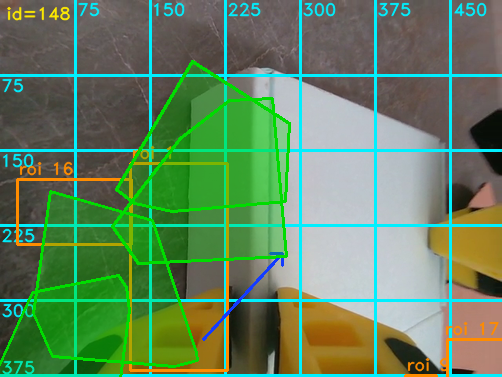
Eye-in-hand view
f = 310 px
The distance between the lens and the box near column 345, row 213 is 5 inches.
